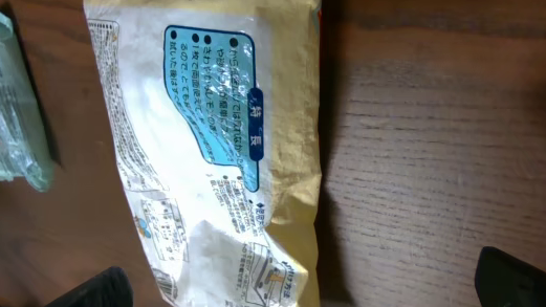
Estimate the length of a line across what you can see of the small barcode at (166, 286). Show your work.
Physical size: about 1.9 cm
Endpoints: (159, 270), (173, 299)
Size in pixels = sqrt((173 - 159)^2 + (299 - 270)^2) = 32 px
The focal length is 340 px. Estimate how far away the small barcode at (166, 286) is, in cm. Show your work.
Distance = focal length * physical size / size in pixels = 340 * 1.9 / 32 = 20.2 cm
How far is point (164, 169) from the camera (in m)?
0.16
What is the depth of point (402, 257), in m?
0.17
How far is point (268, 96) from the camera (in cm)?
11.3
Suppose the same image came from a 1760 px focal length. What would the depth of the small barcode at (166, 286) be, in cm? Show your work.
Distance = focal length * physical size / size in pixels = 1760 * 1.9 / 32 = 104.5 cm
